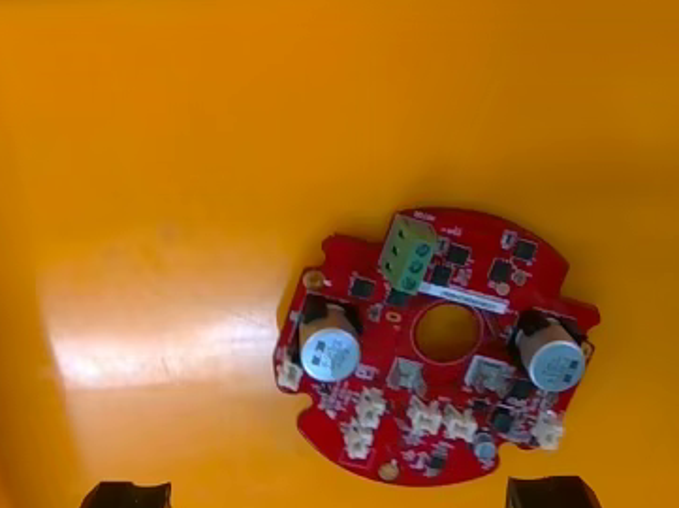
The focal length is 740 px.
grip width for the round red circuit board ... 8 centimetres
